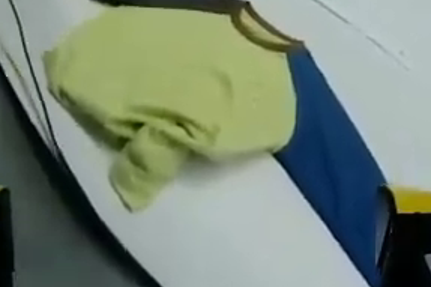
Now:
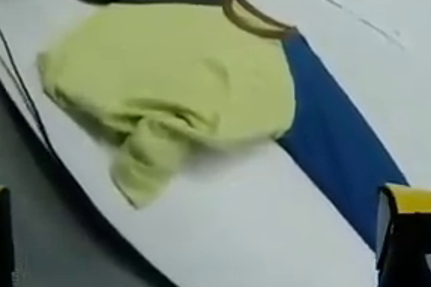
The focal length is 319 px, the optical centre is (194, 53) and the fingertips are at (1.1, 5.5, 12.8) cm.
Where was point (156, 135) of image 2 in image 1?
[155, 142]
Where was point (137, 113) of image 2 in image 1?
[139, 119]
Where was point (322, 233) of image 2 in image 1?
[310, 249]
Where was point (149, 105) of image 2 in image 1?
[151, 113]
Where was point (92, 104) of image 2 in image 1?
[95, 107]
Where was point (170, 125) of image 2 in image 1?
[170, 134]
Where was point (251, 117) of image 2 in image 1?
[251, 131]
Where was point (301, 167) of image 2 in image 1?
[295, 183]
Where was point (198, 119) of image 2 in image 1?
[199, 129]
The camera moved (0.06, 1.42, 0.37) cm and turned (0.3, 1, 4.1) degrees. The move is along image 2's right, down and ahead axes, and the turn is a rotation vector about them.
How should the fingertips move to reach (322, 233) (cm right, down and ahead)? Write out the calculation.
Same point in image 1: (310, 249)
Lens distortion: too large to triangulate
Depth ~ 27.8 cm
Right of the camera ~ 13.5 cm
Down from the camera ~ 19.1 cm
Offset = (right, down, depth) - fingertips = (13.5, 19.1, 27.8) - (1.1, 5.5, 12.8) = (12.4, 13.6, 15.0) cm
If I closed now, would that point be between the fingertips? no
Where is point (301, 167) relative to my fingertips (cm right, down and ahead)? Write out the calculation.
Same point in image 1: (295, 183)
Lens distortion: too large to triangulate
Depth ~ 33.6 cm
Right of the camera ~ 12.3 cm
Down from the camera ~ 13.2 cm
Offset = (right, down, depth) - fingertips = (12.3, 13.2, 33.6) - (1.1, 5.5, 12.8) = (11.2, 7.7, 20.8) cm
If I closed now, would that point be between the fingertips? no
